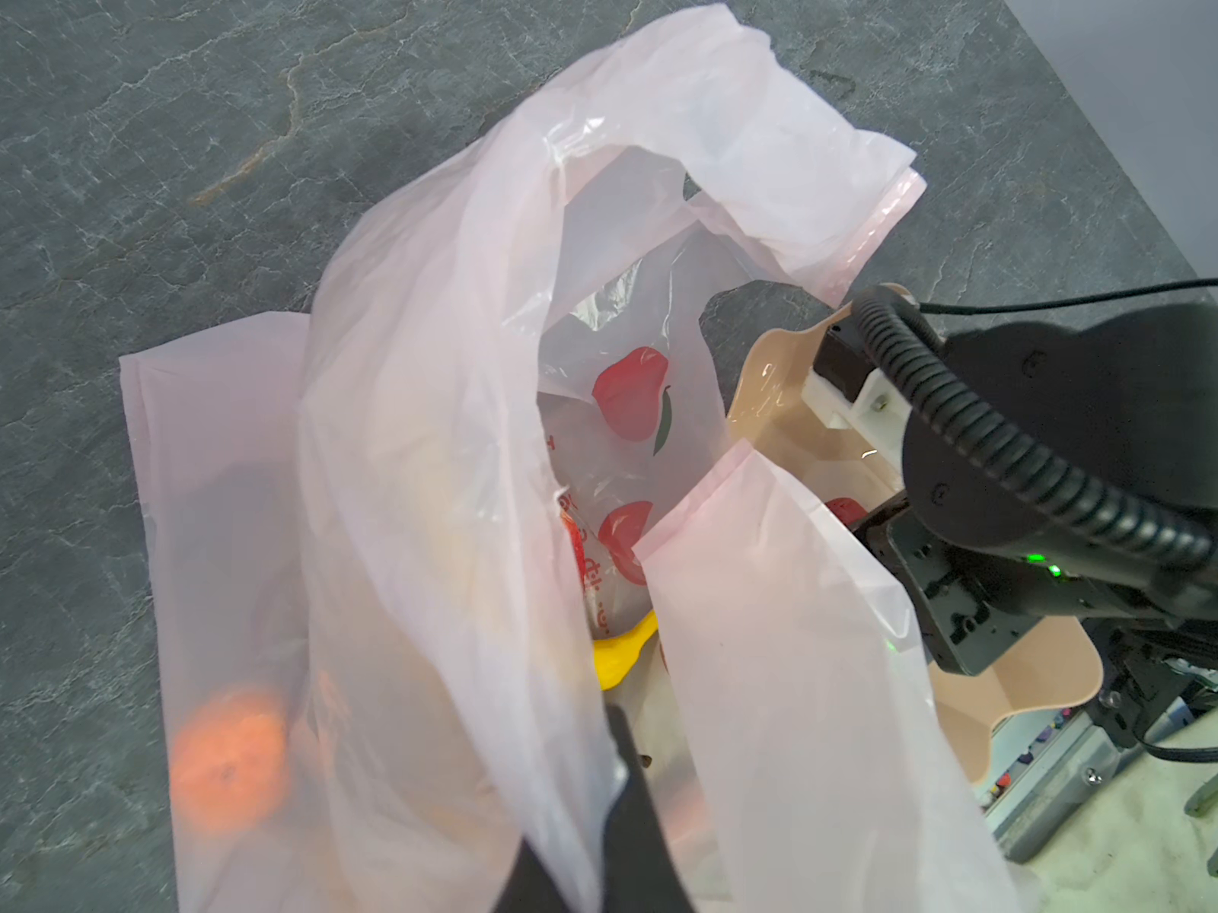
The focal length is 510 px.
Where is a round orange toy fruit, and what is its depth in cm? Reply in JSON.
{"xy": [230, 749], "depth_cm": 26.3}
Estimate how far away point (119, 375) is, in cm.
29.0
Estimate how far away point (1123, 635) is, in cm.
35.9
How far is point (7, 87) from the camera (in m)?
0.310
